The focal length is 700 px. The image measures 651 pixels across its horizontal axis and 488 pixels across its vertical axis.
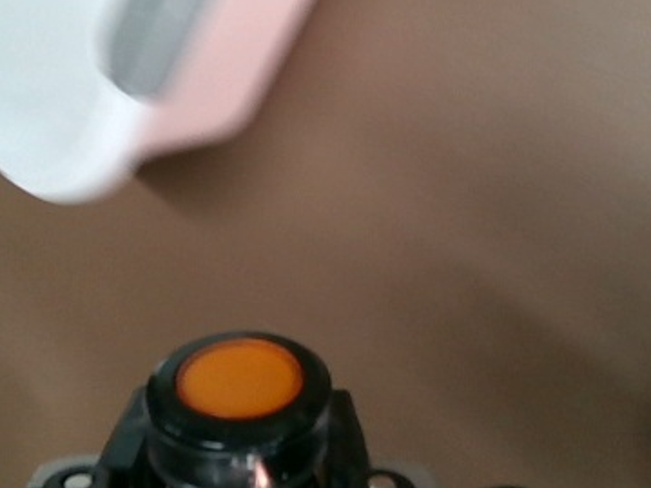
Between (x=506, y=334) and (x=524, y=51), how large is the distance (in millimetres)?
157

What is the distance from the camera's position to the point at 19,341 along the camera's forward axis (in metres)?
0.61

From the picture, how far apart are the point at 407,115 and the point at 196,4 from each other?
16.0cm

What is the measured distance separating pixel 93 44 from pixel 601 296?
28.5cm

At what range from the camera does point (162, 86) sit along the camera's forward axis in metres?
0.30

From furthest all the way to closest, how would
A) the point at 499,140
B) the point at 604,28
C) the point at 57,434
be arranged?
the point at 57,434 → the point at 499,140 → the point at 604,28

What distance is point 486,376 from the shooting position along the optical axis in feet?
1.36

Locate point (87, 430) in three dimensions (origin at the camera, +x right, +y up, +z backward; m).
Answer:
(-0.195, -0.152, -0.581)

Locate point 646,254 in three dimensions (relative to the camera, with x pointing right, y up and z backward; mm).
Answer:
(162, -5, -363)

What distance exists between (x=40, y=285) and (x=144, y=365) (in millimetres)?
122

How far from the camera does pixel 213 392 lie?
0.13 meters

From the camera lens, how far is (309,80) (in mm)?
435

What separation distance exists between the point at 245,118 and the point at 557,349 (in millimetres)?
236

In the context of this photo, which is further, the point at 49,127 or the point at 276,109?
the point at 276,109

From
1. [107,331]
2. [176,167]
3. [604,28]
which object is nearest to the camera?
[604,28]

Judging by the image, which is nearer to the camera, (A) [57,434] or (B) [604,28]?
(B) [604,28]

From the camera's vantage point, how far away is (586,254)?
37.7 centimetres

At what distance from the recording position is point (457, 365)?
1.384 ft

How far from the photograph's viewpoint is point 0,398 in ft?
2.07

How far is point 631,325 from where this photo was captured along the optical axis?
37.3 centimetres

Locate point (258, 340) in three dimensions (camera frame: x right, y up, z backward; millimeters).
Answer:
(-14, -19, -143)

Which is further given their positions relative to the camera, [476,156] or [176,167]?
[176,167]

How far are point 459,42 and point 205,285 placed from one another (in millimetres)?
242
